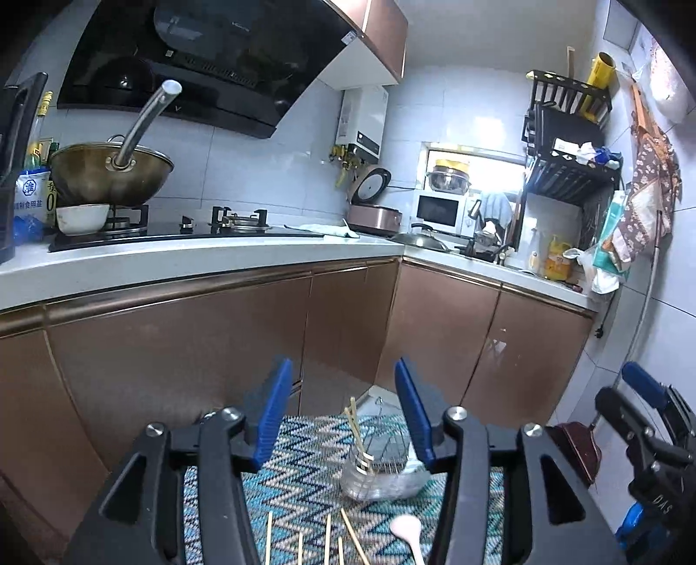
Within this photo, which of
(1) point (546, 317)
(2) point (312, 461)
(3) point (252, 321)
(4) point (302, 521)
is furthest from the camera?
(1) point (546, 317)

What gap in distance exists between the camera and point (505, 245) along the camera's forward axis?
1206 millimetres

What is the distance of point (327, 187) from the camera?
147.1cm

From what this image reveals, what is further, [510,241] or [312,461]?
[510,241]

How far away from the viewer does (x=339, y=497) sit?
340 mm

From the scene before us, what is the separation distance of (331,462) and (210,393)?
27.1 centimetres

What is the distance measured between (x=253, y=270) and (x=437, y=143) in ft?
5.14

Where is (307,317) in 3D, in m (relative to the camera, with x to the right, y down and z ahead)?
(-0.094, 0.064, 0.682)

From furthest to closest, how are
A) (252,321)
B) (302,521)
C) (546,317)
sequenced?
(546,317) > (252,321) > (302,521)

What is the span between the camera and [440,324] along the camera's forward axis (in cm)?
109.7

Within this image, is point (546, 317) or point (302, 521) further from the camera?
point (546, 317)

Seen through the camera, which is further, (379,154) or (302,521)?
(379,154)

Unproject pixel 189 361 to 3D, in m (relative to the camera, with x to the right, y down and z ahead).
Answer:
(-0.274, 0.121, 0.404)

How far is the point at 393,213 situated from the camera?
4.856ft

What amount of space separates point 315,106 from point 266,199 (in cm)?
61.2

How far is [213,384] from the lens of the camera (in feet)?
1.52

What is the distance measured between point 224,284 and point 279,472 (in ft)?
1.12

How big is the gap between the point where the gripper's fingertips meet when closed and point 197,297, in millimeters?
357

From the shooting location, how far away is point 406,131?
1548 mm

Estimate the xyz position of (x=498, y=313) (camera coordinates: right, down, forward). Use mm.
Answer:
(623, 81, 954)

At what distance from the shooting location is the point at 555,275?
112.7 cm

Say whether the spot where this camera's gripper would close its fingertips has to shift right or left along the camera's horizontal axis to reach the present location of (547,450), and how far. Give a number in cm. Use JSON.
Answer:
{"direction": "right", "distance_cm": 6.4}

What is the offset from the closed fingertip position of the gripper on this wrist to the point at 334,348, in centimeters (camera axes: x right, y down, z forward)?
(-3.1, 14.5, 72.7)

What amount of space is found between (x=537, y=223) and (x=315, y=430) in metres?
1.55

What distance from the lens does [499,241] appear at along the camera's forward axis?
1.30m

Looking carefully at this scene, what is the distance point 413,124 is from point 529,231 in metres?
1.03

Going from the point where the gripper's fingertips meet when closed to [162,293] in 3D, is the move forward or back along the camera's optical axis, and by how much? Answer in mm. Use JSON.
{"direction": "forward", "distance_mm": 203}
